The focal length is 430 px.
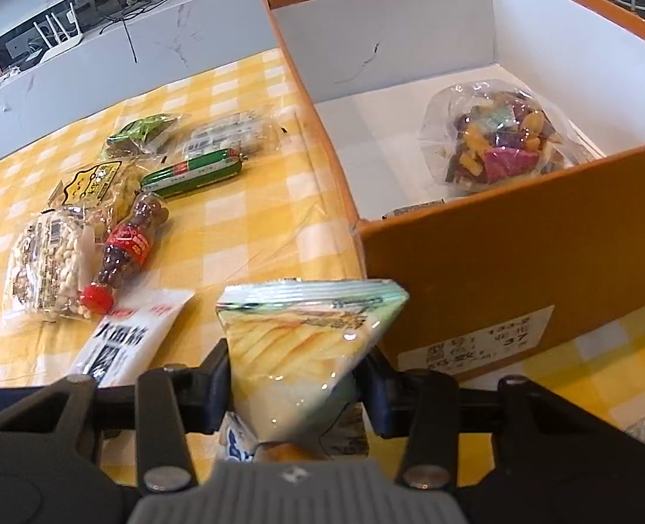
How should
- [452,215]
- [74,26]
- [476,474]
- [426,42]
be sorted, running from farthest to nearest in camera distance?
[74,26], [426,42], [476,474], [452,215]

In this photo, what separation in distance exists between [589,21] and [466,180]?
0.144 meters

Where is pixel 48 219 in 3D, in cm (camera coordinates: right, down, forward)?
(-19.5, -3.0, 27.3)

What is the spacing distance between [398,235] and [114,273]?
0.688 feet

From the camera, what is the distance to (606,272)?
0.155m

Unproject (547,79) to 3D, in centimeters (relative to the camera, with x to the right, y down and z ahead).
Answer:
(18.4, -14.5, 30.4)

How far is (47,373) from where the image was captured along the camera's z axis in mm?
241

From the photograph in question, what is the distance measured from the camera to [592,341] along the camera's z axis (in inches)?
7.45

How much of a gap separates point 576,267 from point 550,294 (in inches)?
0.60

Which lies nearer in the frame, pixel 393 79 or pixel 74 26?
pixel 393 79

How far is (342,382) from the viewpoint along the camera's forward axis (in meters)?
0.102

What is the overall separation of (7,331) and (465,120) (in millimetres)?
352

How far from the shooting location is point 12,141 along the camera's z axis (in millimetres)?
1519

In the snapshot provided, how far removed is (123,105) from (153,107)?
64 millimetres

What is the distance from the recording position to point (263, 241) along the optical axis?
281mm

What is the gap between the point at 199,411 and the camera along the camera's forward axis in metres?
0.091

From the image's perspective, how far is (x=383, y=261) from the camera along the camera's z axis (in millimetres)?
119

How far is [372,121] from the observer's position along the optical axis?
0.347 metres

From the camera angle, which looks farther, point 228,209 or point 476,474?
point 228,209

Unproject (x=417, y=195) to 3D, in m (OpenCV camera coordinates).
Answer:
(0.061, -0.042, 0.280)

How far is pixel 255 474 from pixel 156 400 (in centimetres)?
2.9

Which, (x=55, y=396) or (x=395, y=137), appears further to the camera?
(x=395, y=137)

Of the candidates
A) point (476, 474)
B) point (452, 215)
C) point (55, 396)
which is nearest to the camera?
point (55, 396)
